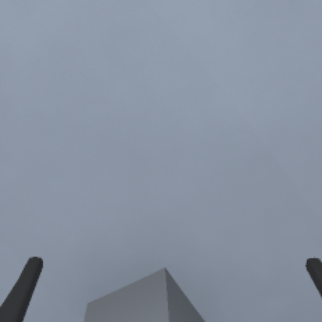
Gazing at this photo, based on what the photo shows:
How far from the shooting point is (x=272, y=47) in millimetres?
154

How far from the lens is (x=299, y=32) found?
0.15 metres

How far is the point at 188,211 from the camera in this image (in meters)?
0.18

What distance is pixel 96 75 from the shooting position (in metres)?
0.15

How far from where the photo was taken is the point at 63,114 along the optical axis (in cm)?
16.0

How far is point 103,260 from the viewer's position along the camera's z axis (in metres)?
0.18

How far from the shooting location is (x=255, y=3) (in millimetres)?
148

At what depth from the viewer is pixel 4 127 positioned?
161 mm
